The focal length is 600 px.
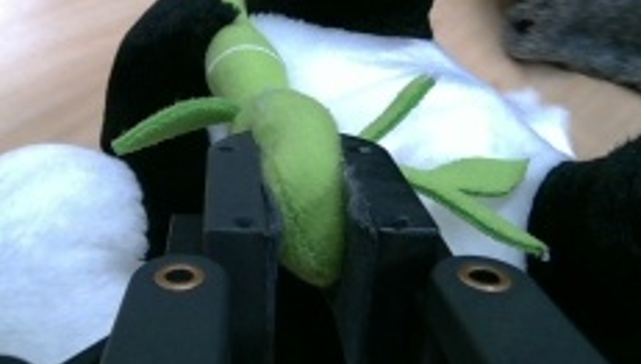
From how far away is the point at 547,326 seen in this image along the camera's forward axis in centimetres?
6.9

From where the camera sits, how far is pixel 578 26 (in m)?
0.396

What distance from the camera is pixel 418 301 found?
0.082 metres

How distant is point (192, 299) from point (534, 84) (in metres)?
0.378

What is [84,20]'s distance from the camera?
33.4 centimetres

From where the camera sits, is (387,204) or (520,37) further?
(520,37)

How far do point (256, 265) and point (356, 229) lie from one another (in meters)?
0.016

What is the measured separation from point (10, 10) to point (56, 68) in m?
0.052

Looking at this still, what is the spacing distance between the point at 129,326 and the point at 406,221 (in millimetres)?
39

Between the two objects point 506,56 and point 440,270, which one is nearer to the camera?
point 440,270

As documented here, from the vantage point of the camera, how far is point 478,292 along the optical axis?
0.074m

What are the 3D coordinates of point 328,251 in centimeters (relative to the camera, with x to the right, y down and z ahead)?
(0.1, 1.0, 9.2)

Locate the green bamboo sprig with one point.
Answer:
[297, 156]

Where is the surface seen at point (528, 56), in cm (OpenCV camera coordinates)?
(13.1, -8.0, 40.6)

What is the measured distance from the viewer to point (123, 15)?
1.127 feet

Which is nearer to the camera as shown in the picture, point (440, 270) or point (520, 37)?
point (440, 270)

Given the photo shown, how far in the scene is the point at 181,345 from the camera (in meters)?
0.060

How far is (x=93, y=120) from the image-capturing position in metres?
0.299
